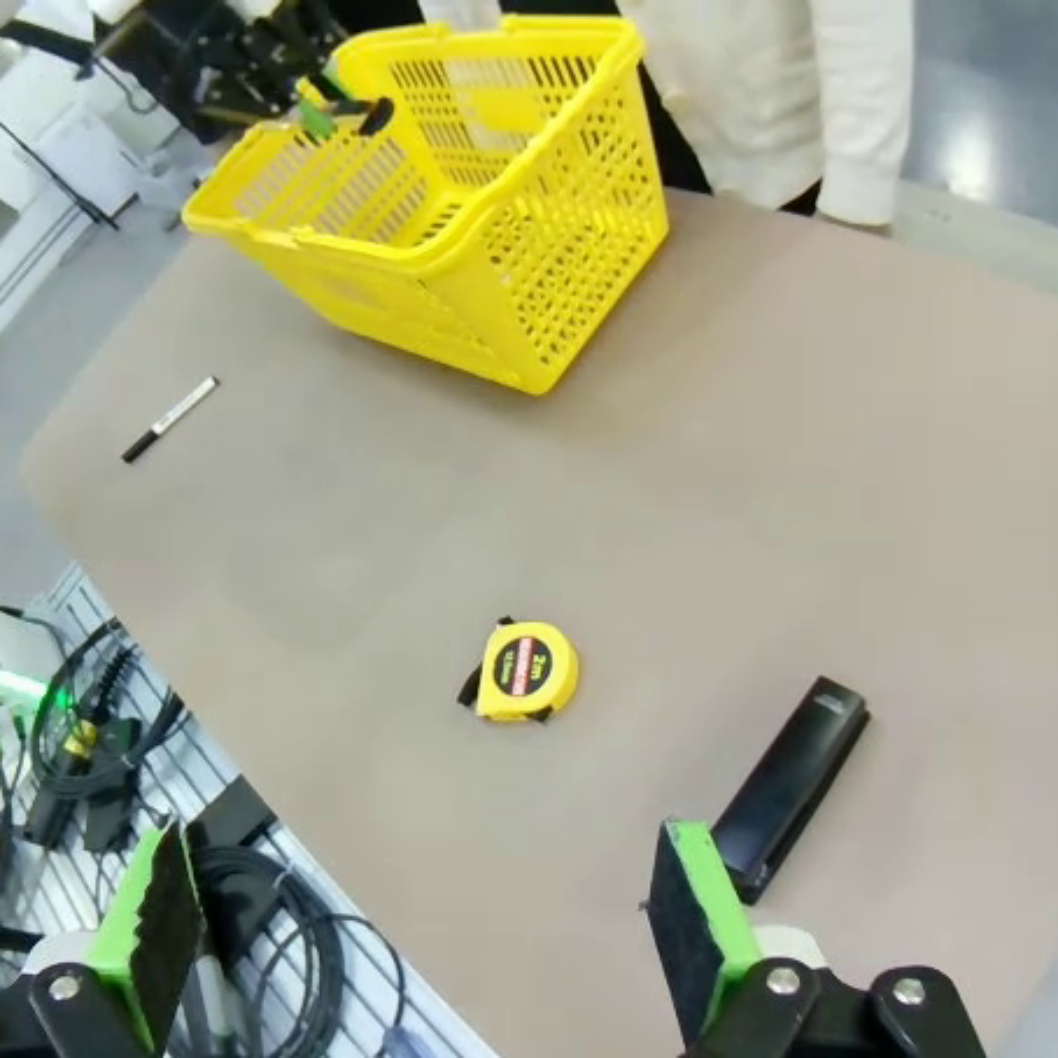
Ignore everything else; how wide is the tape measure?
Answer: Approx. 6.2 cm
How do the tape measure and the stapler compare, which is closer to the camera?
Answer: The stapler
